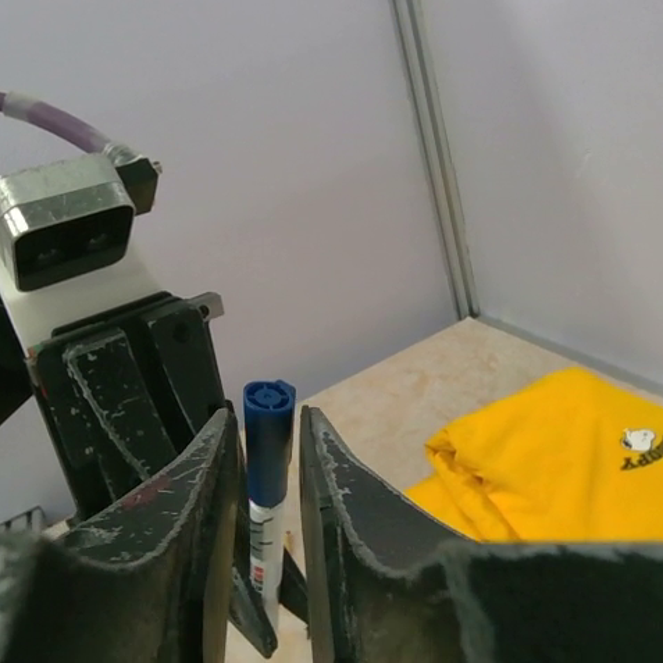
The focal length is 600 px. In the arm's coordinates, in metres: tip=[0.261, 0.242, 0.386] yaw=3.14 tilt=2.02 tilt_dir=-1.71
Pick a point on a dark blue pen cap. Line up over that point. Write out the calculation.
Dark blue pen cap: at (267, 396)
Spot straight below the gripper: (270, 420)
Gap right in the image ≈ 0.001 m
Gap up in the image ≈ 0.001 m
Image right, in the arm's axes = (cos(yaw), sin(yaw)) = (cos(3.14), sin(3.14)) = (-1.000, 0.002)
Image up, in the arm's axes = (-sin(yaw), cos(yaw)) = (-0.002, -1.000)
Move = gap right × image right + gap up × image up = 0.001 × (-1.000, 0.002) + 0.001 × (-0.002, -1.000) = (-0.001, -0.001) m
Goal = tip + move = (0.261, 0.242) + (-0.001, -0.001) = (0.260, 0.241) m
Length of the move = √((-0.001)² + (-0.001)²) = 0.001 m
Already lined up (within 0.02 m)? 0.001 < 0.02, so yes
